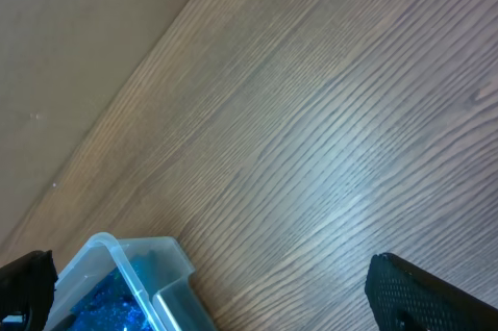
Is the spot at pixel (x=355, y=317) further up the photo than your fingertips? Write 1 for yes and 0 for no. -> 0
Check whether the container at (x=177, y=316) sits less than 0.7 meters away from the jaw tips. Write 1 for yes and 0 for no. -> 1
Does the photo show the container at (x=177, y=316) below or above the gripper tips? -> below
